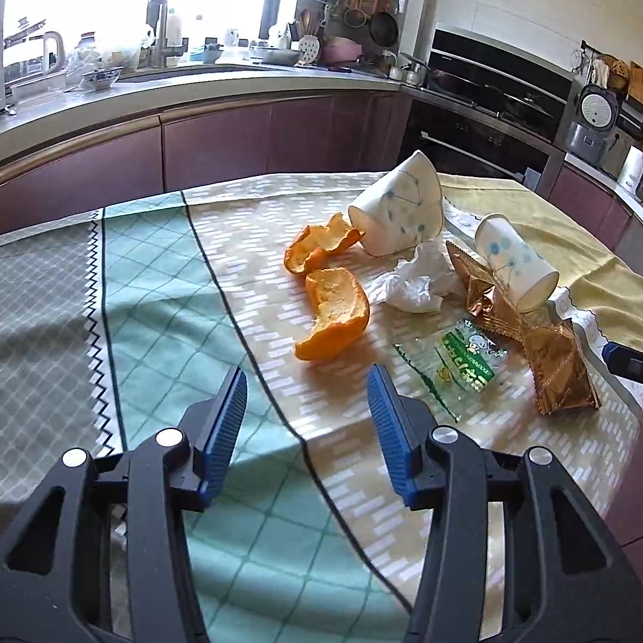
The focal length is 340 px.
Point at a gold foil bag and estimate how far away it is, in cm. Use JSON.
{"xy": [551, 362], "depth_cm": 18.7}
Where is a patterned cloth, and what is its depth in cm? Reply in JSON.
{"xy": [151, 285], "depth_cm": 22.3}
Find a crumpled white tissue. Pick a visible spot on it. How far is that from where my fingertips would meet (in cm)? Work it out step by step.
Where the fingertips would meet: at (305, 376), depth ≈ 13.1 cm
Crumpled white tissue: at (416, 279), depth ≈ 24.4 cm
Forward = object depth - fingertip depth = 24.4 - 13.1 = 11.3 cm
Right of the fingertips ≈ 8.4 cm
Down from the fingertips ≈ -4.2 cm
Distance = √(forward² + right² + down²) = √(11.3² + 8.4² + (-4.2)²) = 14.7 cm
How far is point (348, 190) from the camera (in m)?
0.393
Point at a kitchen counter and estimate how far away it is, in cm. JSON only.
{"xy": [215, 84], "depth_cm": 58.3}
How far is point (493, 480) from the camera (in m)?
0.061
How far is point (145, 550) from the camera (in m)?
0.040
